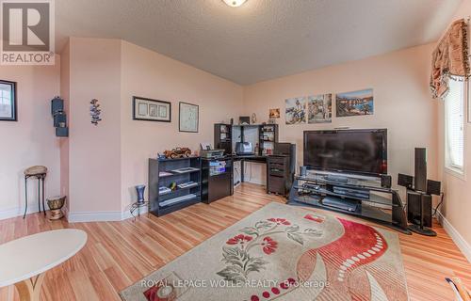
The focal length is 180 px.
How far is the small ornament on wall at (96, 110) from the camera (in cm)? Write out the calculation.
Edge pixels: (94, 98), (96, 125)
Real span ≈ 38.2 cm
Span in the image = √((96 − 94)² + (125 − 98)²) = 27 px
Distance from the camera = focal length × real span / span in the image = 180 × 38.2 / 27 = 254.7 cm
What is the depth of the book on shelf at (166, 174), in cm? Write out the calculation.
Edge pixels: (158, 174), (172, 174)
Real span ≈ 22.7 cm
Span in the image = 172 − 158 = 14 px
Distance from the camera = focal length × real span / span in the image = 180 × 22.7 / 14 = 291.9 cm
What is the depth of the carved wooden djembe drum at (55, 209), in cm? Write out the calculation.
Edge pixels: (56, 196), (56, 219)
Real span ≈ 34.6 cm
Span in the image = 219 − 196 = 23 px
Distance from the camera = focal length × real span / span in the image = 180 × 34.6 / 23 = 270.8 cm
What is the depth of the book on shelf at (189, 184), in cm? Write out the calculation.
Edge pixels: (176, 186), (198, 183)
Real span ≈ 39.2 cm
Span in the image = √((198 − 176)² + (186 − 183)²) = 22 px
Distance from the camera = focal length × real span / span in the image = 180 × 39.2 / 22 = 320.7 cm
